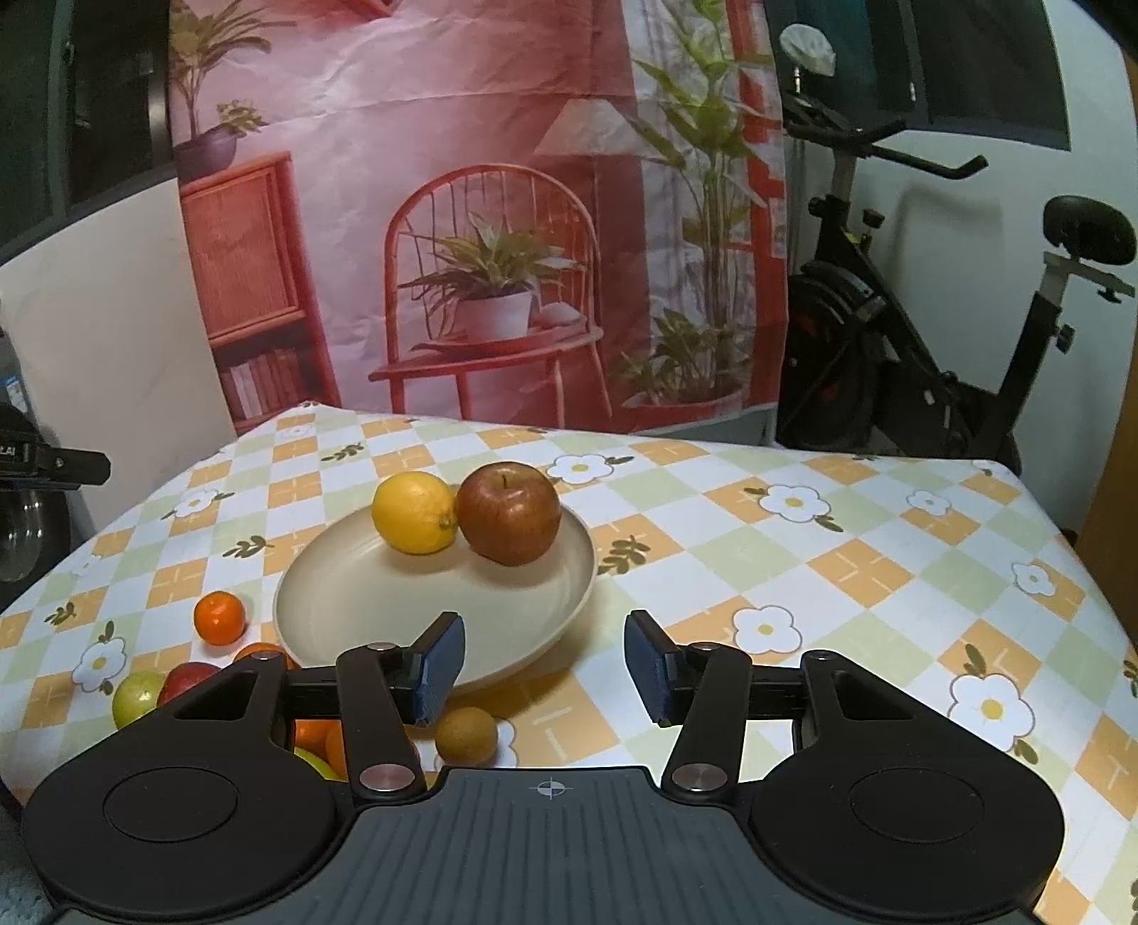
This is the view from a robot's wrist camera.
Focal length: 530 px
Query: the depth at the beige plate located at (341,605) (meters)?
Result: 0.312 meters
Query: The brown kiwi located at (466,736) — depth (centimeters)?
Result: 20.7 centimeters
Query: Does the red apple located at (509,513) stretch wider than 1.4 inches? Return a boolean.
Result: True
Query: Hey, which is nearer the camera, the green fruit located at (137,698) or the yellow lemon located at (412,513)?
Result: The green fruit
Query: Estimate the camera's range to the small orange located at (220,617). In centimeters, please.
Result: 28.2 centimeters
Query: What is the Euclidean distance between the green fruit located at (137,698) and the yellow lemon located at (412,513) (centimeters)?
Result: 20.3 centimeters
